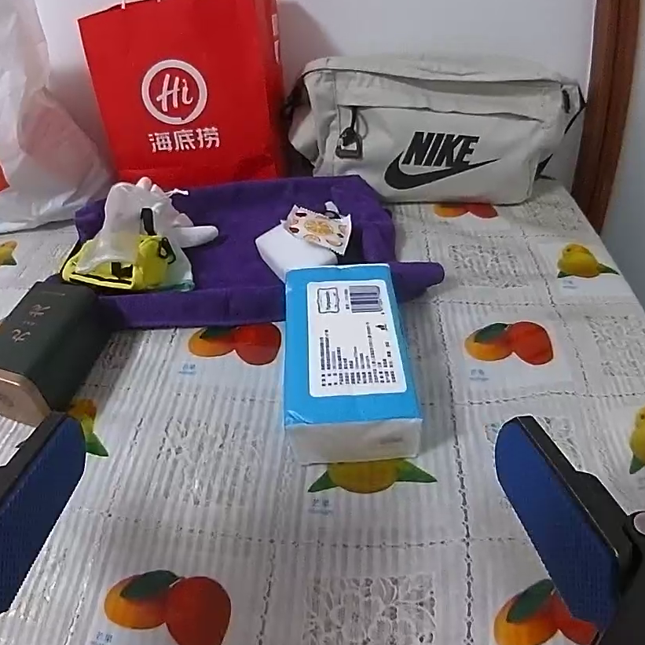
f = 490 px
In the real world, how wide is the blue box in centimetres? Format: JSON
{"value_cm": 8.6}
What depth does the camera see the grey Nike bag at in centimetres? Format: JSON
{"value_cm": 53.8}
Give me the depth of the blue box. Answer in centimetres. Format: JSON
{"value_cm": 30.6}
